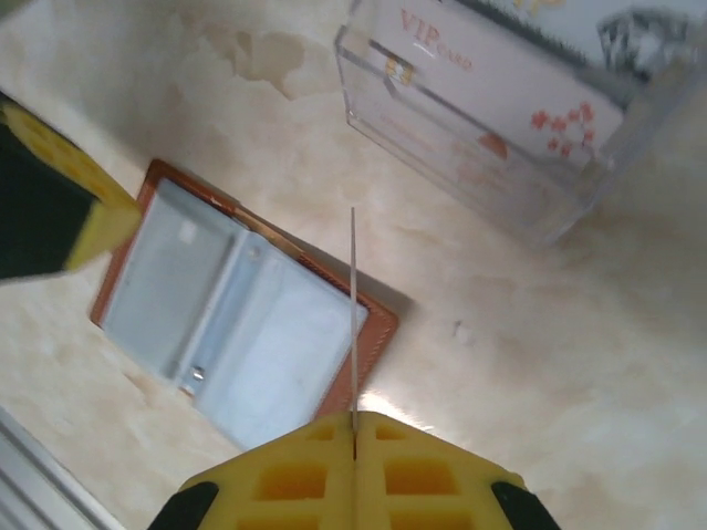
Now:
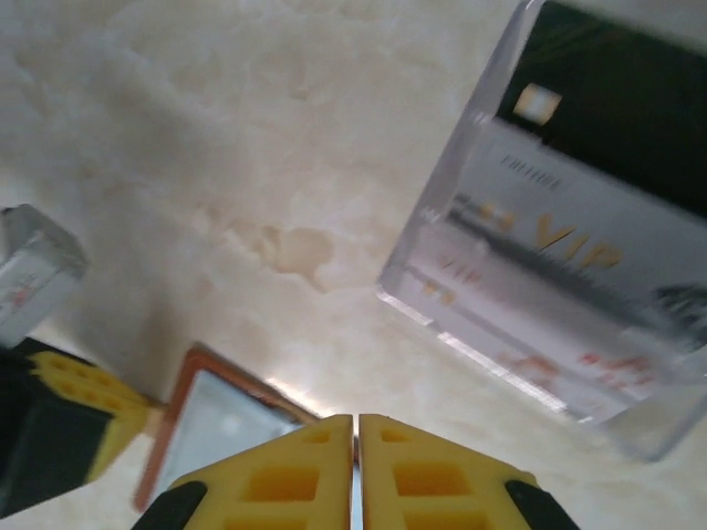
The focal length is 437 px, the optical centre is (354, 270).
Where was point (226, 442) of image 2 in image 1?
[182, 247]
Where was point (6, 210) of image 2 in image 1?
out of view
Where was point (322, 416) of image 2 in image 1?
[279, 226]
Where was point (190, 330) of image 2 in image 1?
[156, 142]
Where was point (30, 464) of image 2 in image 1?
out of view
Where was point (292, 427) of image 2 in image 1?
[248, 235]
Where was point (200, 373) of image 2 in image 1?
[163, 182]
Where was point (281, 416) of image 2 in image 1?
[238, 224]
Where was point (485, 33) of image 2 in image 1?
out of view
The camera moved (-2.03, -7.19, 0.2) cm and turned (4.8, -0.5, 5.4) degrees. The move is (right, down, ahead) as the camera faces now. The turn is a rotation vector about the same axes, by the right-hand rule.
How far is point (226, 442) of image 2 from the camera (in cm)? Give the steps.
Match in image 1: (182, 247)
Lens distortion: small
Without the rotation = (182, 247) rotated by (-4.8, 0.5, -5.4) degrees = (187, 300)
Parallax in y = 300 - 442 = -142 px
Pixels from centre = 300 - 270 = 30 px
Depth = (focal length * move down - pixels from centre * move ahead) / parallax = (437 * (-7.19) - 30 * 0.2) / (-142) = (-3142.03 - 6) / (-142) = -3148.03 / (-142) = 22.2 cm
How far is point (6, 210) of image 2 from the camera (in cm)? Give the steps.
Match in image 1: out of view, so can't triangulate
Depth by eye ~ 15.7 cm
